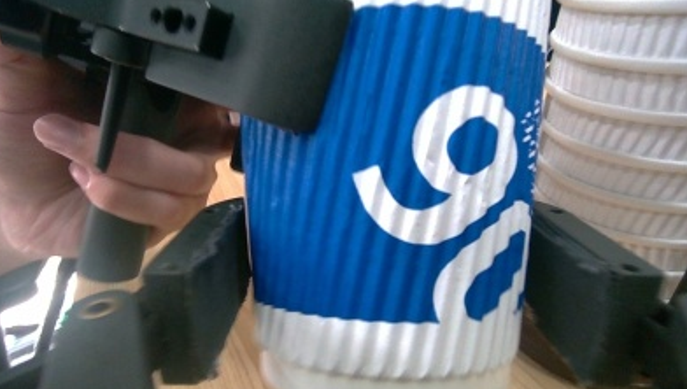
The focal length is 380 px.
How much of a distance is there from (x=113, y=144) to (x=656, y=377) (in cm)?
12.7

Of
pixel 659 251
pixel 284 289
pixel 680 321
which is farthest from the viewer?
pixel 659 251

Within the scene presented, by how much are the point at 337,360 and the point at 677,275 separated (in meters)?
0.129

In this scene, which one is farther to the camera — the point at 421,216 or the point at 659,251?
the point at 659,251

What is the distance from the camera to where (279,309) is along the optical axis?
81 millimetres

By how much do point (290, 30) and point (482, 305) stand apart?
0.207 feet

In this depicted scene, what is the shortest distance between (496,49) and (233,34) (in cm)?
4.6

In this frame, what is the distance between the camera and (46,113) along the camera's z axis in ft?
0.435

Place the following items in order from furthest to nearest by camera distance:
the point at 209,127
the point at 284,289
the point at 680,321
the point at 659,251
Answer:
the point at 209,127 > the point at 659,251 > the point at 284,289 > the point at 680,321

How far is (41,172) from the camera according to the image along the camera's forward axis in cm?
14.3

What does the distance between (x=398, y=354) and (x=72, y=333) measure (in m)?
0.055

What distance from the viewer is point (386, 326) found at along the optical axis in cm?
7.3

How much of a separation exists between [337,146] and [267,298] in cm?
3.7

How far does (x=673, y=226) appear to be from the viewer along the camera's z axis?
123 mm

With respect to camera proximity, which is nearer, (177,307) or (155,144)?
(177,307)

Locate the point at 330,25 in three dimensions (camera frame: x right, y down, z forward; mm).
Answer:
(-2, -29, 64)

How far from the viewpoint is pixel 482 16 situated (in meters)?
0.066

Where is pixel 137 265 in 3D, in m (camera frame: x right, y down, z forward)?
(-0.084, 0.029, 0.155)

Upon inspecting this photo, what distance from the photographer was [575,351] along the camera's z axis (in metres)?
0.073

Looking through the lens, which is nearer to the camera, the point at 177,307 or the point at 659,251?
the point at 177,307

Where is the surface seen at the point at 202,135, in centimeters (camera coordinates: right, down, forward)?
(-5.9, -2.5, 16.1)

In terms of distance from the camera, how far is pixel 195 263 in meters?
0.064

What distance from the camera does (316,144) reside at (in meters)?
0.071
